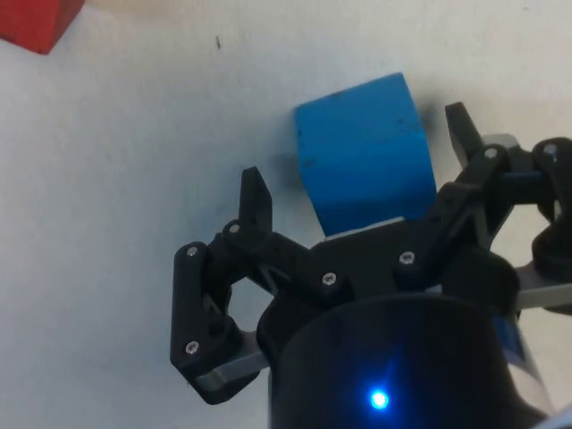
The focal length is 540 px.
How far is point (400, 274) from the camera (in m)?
0.136
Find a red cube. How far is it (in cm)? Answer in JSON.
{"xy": [31, 19], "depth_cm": 17.5}
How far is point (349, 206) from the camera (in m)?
0.219
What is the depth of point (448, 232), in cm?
14.4
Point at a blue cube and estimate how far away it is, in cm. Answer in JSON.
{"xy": [362, 151], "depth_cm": 20.6}
